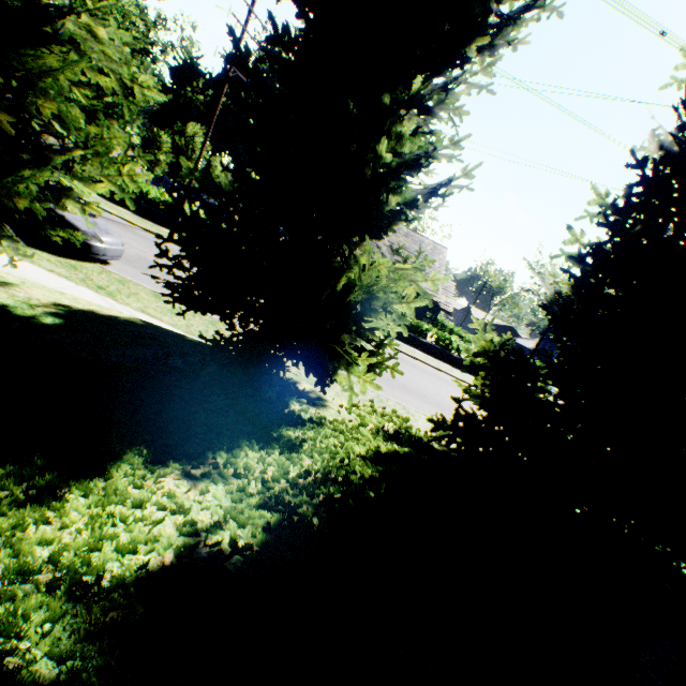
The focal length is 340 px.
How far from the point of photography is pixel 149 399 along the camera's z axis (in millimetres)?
3678

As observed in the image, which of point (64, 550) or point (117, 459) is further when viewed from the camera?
point (117, 459)

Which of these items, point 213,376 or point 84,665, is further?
point 213,376

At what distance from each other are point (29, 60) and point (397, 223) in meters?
4.72

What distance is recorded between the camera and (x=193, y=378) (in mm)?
4500

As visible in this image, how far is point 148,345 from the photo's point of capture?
4.83 meters

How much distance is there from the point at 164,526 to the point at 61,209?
576 cm

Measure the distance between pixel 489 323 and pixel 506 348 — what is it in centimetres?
94

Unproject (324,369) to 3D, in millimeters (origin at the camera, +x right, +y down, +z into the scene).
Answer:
(-259, 362, 4730)

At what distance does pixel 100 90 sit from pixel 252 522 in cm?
713

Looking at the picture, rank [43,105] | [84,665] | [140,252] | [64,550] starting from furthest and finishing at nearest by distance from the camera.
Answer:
[140,252]
[43,105]
[64,550]
[84,665]

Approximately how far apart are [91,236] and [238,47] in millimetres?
8148

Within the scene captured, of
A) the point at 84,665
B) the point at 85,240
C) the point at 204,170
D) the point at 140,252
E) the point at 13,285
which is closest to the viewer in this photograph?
the point at 84,665

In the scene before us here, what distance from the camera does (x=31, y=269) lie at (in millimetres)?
7652

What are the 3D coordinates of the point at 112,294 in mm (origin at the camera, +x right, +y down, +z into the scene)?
(-5661, -1195, 8406)

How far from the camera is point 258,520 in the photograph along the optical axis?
253 centimetres

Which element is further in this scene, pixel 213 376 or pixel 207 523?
pixel 213 376

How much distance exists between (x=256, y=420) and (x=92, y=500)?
1.96 metres

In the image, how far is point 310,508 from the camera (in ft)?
10.2

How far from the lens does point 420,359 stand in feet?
65.5

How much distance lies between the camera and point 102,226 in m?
10.1

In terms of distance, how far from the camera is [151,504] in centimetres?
245

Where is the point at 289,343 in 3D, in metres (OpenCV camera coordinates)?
(-0.81, 0.01, 5.26)
